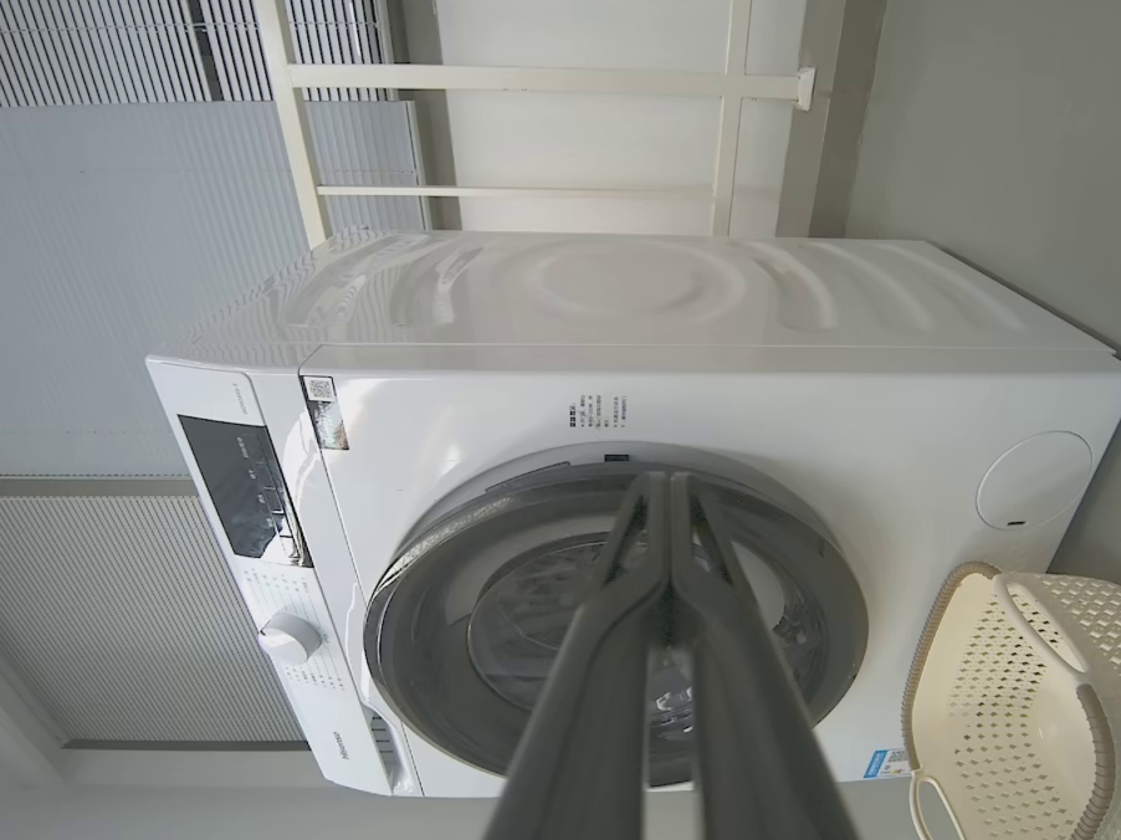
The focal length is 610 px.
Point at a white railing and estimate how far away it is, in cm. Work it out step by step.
Location: (731, 86)
Opposite edges: (273, 95), (813, 81)
Span in the image = √((813 - 273)² + (95 - 81)²) = 540 px
Actual span ≈ 94.9 cm
Depth = focal length × actual span / span in the image = 610 × 94.9 / 540 = 107.2 cm
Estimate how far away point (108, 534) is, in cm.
166.6
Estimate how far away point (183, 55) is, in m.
1.138
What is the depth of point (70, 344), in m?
1.408
